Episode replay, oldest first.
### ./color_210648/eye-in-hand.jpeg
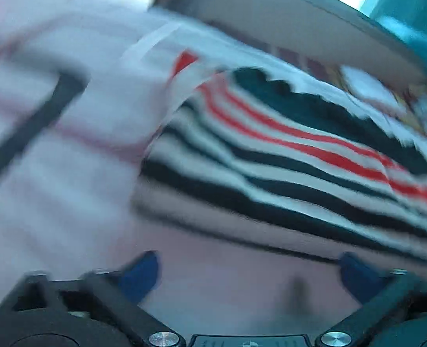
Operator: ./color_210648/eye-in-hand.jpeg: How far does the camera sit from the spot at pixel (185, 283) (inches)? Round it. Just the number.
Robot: 7
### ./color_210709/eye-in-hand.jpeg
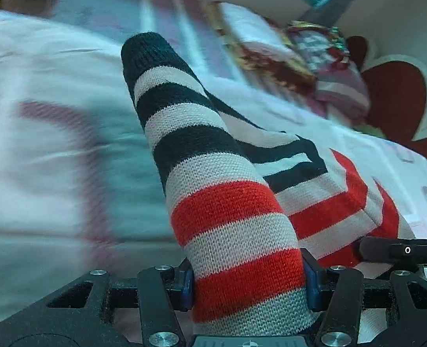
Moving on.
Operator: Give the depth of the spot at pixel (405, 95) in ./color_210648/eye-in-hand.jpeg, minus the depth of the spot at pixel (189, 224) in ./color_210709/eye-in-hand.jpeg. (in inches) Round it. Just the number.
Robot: 62
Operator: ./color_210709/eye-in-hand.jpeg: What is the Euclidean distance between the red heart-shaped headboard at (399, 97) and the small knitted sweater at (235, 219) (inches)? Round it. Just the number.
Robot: 82
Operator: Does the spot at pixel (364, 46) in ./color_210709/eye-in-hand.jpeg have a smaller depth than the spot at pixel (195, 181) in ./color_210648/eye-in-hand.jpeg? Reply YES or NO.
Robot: NO
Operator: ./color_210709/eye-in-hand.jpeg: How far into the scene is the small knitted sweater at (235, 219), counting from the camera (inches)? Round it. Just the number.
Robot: 5
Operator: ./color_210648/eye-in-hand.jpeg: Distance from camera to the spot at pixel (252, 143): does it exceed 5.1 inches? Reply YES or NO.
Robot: YES
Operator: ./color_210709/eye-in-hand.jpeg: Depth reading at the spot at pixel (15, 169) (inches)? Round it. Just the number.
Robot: 7
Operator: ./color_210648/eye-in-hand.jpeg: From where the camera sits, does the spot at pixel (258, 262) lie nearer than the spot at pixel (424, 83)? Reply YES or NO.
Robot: YES
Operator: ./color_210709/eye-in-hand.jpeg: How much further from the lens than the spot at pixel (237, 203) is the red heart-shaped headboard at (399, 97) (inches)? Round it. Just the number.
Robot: 62
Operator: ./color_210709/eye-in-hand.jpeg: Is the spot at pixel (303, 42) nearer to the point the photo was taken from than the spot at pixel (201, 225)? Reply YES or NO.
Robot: NO
